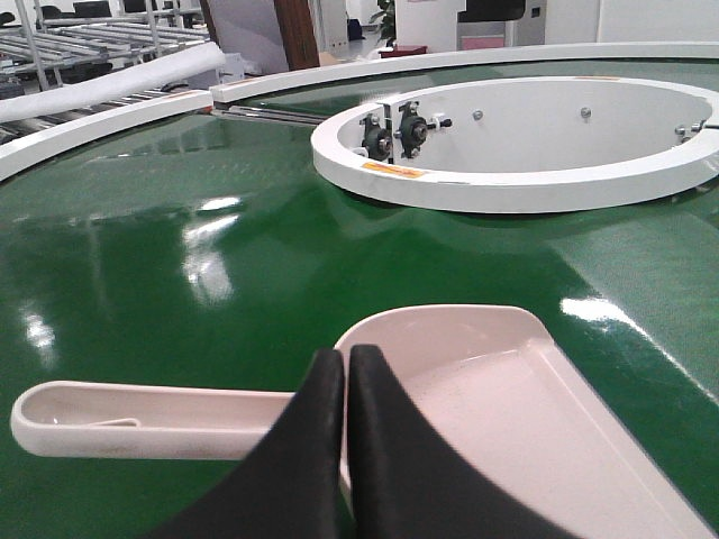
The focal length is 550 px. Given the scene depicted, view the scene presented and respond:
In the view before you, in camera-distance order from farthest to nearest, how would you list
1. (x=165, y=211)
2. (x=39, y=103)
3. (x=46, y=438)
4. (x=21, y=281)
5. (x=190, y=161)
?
(x=39, y=103), (x=190, y=161), (x=165, y=211), (x=21, y=281), (x=46, y=438)

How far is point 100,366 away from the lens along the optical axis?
405mm

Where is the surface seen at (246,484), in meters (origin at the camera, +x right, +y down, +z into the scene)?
(-0.012, 0.029, 0.068)

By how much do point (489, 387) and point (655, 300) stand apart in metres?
0.166

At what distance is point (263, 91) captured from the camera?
1424 mm

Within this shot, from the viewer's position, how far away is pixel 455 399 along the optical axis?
337 mm

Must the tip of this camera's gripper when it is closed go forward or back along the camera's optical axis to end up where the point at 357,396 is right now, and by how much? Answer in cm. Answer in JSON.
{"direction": "back", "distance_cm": 2.6}

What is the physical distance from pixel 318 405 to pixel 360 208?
1.839 feet

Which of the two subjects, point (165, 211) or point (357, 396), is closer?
point (357, 396)

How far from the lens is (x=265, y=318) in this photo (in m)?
0.446

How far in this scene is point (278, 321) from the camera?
0.439 m

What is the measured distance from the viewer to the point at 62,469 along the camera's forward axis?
0.317m

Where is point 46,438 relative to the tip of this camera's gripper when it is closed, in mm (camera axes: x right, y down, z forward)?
(-112, 43, 90)

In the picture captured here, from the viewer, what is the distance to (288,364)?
1.274 ft

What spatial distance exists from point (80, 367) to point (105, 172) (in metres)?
0.561

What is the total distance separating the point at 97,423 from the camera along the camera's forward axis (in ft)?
0.741

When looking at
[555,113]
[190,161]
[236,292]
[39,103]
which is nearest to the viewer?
[236,292]

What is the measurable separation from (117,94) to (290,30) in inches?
24.16

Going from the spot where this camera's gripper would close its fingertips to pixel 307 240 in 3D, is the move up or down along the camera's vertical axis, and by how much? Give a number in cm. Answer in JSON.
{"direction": "up", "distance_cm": 3.5}

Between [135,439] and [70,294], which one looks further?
[70,294]

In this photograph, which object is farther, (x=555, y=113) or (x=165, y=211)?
(x=555, y=113)

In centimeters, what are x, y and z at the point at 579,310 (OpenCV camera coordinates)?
(17.3, 4.8, 41.4)

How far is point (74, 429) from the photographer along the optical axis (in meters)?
0.212

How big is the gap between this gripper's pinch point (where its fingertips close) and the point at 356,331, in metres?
0.195

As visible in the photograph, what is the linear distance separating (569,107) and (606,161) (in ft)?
0.403

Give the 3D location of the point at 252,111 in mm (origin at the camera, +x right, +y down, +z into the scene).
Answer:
(-211, -303, 1258)

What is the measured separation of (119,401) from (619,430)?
0.254 metres
